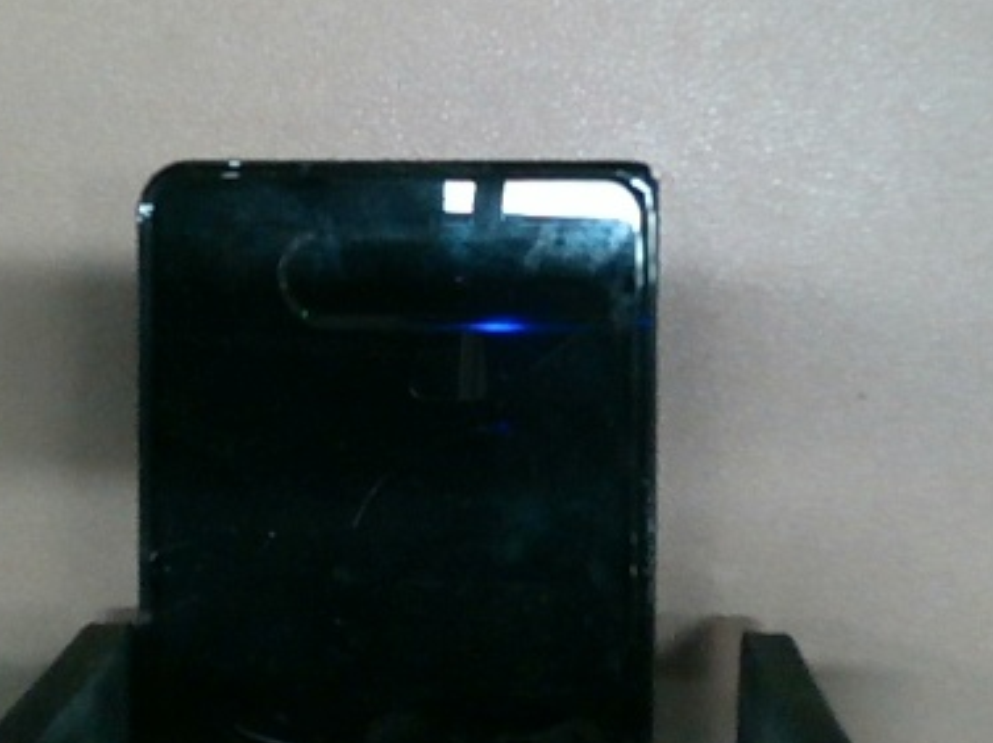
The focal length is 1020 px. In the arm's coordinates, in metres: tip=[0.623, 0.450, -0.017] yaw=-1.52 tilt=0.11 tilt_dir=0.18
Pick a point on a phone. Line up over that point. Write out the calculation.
Phone: pixel (399, 354)
Going straight down, the gripper lands at: (448, 652)
Gap right in the picture ≈ -0.004 m
Gap up in the picture ≈ 0.050 m
Picture right, in the arm's axes = (cos(yaw), sin(yaw)) = (cos(-1.52), sin(-1.52)) = (0.051, -0.999)
Picture up, in the arm's axes = (-sin(yaw), cos(yaw)) = (0.999, 0.051)
Move = gap right · picture right + gap up · picture up = -0.004 · (0.051, -0.999) + 0.050 · (0.999, 0.051) = (0.050, 0.007) m
Goal = tip + move = (0.623, 0.450) + (0.050, 0.007) = (0.673, 0.457) m
Distance to move = √(0.050² + 0.007²) = 0.050 m
Lined up already (within 0.02 m)? 0.050 ≥ 0.02, so no
